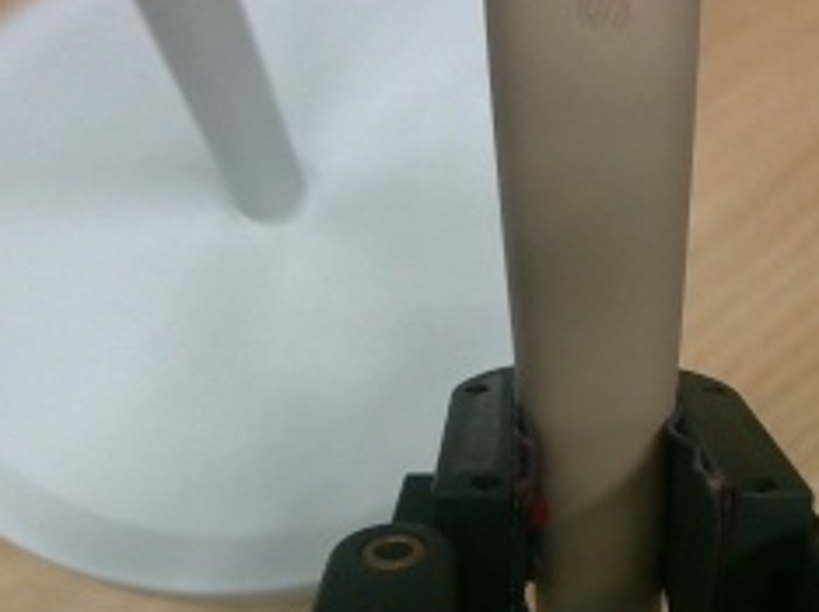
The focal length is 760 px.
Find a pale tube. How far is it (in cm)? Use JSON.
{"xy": [243, 141], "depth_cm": 17.5}
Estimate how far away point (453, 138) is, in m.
0.209
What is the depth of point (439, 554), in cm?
7.2
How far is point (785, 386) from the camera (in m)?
0.193
